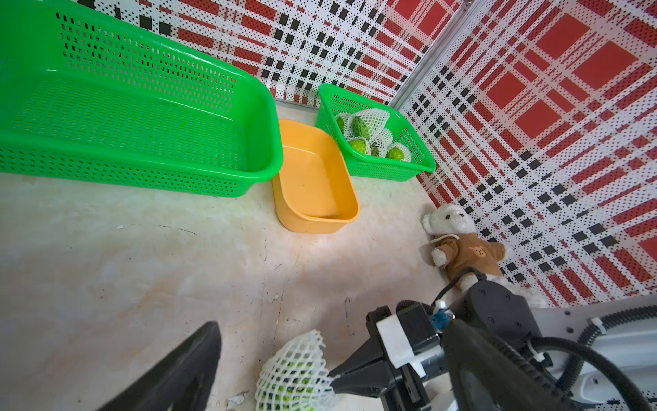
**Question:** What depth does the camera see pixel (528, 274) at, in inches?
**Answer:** roughly 25.3 in

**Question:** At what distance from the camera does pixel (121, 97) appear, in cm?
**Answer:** roughly 39.4 cm

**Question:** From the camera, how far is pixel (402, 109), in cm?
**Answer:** roughly 90.8 cm

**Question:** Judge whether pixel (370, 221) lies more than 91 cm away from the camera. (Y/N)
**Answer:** N

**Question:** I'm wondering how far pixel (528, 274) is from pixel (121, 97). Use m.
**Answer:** roughly 1.006 m

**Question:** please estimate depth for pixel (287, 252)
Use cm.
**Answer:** roughly 39.8 cm

